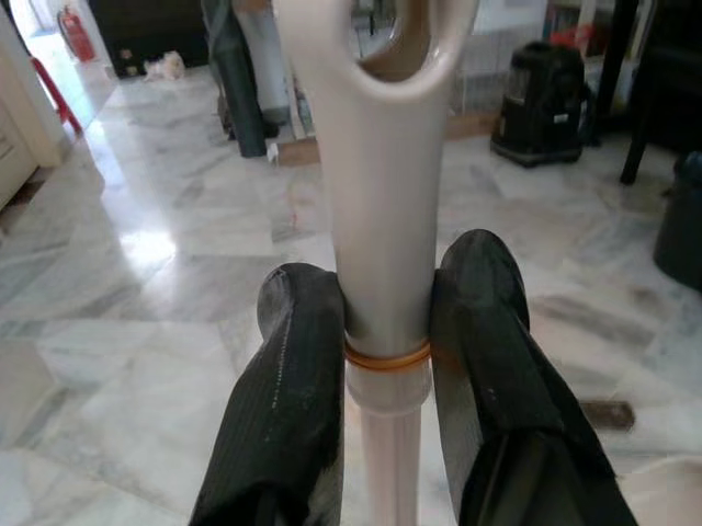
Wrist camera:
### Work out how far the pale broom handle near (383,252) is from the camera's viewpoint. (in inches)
around 3.2 inches

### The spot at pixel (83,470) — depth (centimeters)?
around 90.7 centimeters

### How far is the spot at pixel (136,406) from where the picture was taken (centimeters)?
around 101.3 centimeters

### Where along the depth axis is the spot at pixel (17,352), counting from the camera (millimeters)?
around 1190 millimeters

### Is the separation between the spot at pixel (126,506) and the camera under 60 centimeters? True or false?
false

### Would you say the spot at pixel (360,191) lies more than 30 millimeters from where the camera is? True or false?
true

